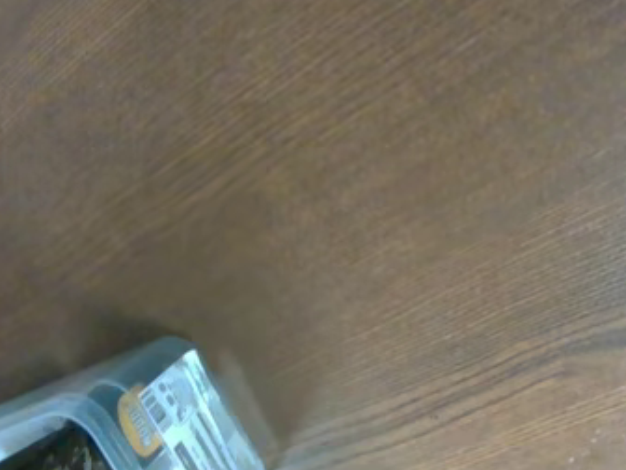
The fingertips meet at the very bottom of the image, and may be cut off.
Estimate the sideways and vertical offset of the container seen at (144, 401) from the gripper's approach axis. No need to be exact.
115 mm to the left; 120 mm down
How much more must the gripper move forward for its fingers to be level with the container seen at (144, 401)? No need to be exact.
about 160 mm
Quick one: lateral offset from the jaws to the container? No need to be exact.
115 mm to the left
